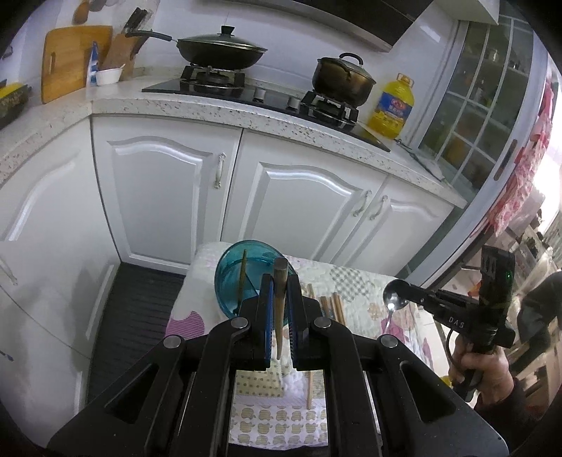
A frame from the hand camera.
- Which is closest to the camera between pixel (287, 149) and pixel (301, 103)?
- pixel (287, 149)
- Tell me the distance from the viewpoint to pixel (270, 173).
- 0.571 m
- What's the depth to pixel (170, 69)?
- 0.720 m
- Determine the distance from pixel (170, 69) to pixel (136, 127).
- 0.598 m
- At what distance from the camera does pixel (129, 351) appear?
- 0.571 m
- Distance of pixel (136, 127) from the lens?
- 0.425 m
- If I'm looking through this camera, how far away is pixel (438, 302)?
- 0.187 m
